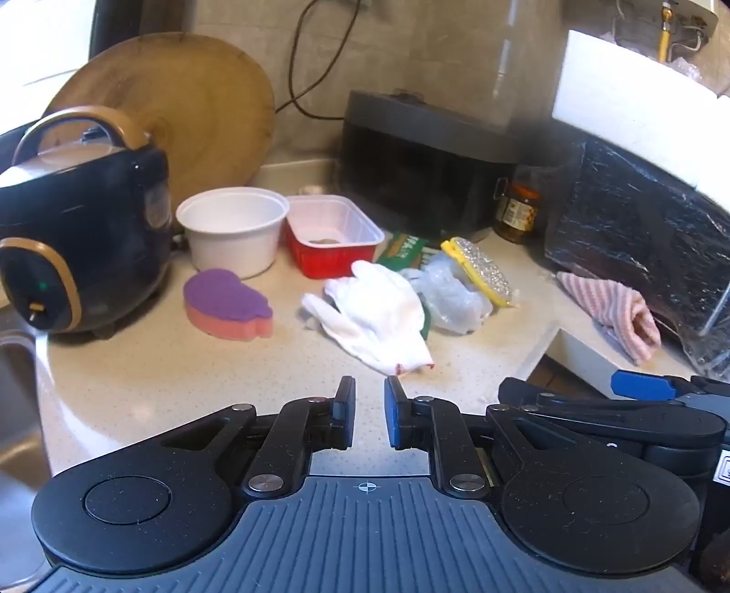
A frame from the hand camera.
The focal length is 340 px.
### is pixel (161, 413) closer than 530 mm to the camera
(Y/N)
Y.

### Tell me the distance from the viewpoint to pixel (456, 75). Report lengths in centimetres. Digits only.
68.1

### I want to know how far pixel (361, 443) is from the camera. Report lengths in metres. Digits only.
0.263

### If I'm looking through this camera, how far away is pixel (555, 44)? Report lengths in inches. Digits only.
22.3

